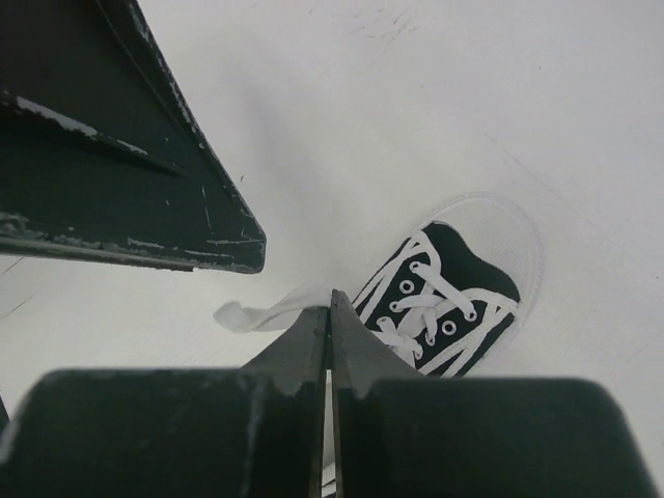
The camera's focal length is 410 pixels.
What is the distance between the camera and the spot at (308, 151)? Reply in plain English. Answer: The depth is 34.7 centimetres.
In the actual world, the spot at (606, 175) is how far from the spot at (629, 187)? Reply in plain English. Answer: 1.7 centimetres or so.
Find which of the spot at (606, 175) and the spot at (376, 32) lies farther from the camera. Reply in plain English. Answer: The spot at (376, 32) is the more distant one.
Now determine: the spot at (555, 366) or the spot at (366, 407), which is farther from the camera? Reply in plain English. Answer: I'd go with the spot at (555, 366).
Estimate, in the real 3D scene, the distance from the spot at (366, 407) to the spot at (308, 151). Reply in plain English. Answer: Estimated: 32.6 centimetres.
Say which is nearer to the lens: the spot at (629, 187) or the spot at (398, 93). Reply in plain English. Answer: The spot at (629, 187) is the nearer one.
